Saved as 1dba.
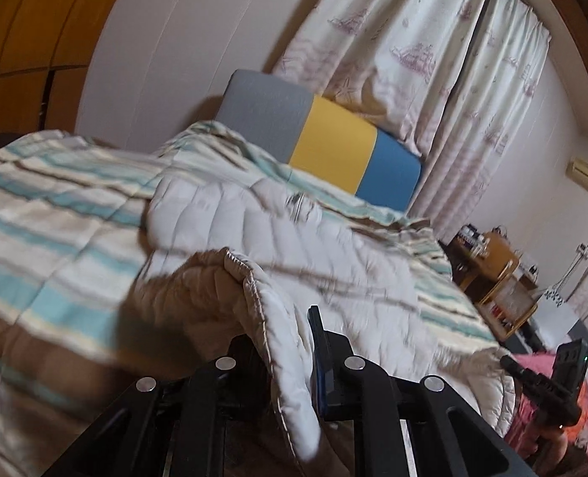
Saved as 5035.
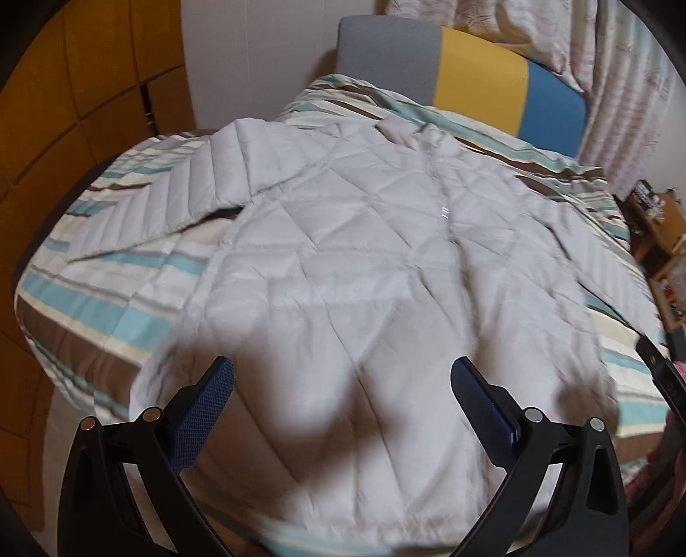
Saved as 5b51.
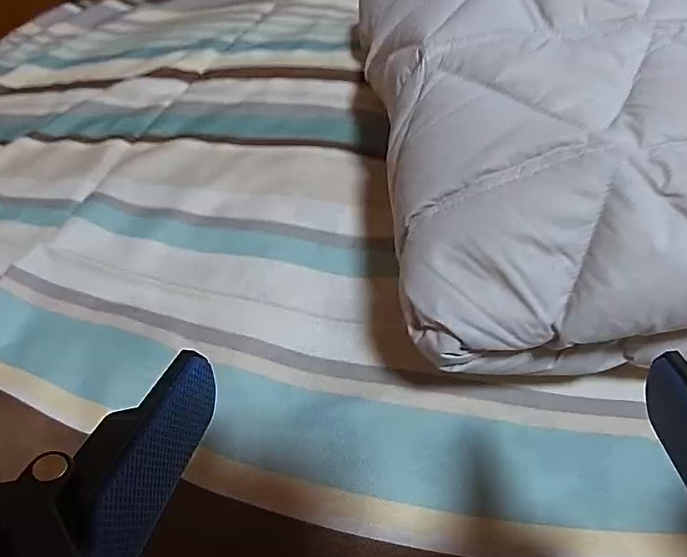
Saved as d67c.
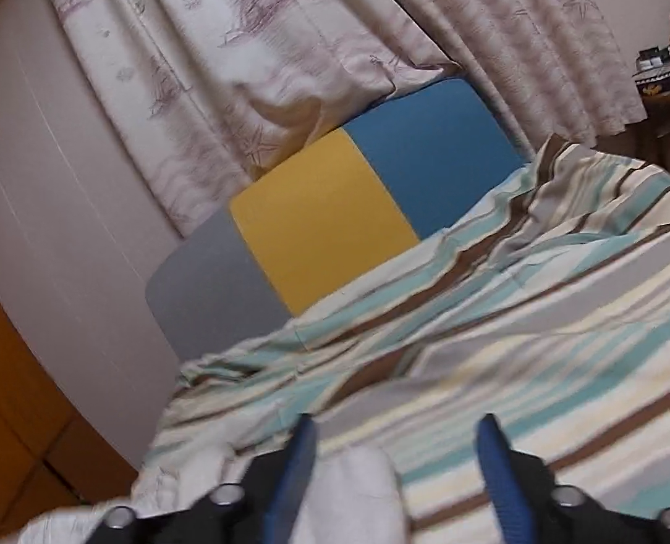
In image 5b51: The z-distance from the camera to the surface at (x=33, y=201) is 34 centimetres.
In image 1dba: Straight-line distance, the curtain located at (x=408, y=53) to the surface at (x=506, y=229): 204 centimetres.
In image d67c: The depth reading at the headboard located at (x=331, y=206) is 98 centimetres.
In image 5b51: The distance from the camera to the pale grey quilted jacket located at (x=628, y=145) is 16 centimetres.
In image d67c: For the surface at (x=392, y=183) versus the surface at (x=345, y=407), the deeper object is the surface at (x=392, y=183).
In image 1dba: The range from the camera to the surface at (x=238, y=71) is 97 centimetres.
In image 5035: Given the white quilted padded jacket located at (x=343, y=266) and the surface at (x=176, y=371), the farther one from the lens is the white quilted padded jacket located at (x=343, y=266).
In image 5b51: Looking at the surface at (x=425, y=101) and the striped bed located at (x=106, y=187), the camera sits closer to the surface at (x=425, y=101).
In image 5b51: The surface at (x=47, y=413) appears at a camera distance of 22 centimetres.
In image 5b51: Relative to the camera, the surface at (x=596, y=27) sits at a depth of 20 centimetres.
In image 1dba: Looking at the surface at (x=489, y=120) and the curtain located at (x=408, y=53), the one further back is the surface at (x=489, y=120).
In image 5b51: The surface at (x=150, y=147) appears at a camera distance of 35 centimetres.
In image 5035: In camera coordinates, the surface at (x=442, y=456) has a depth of 15 centimetres.
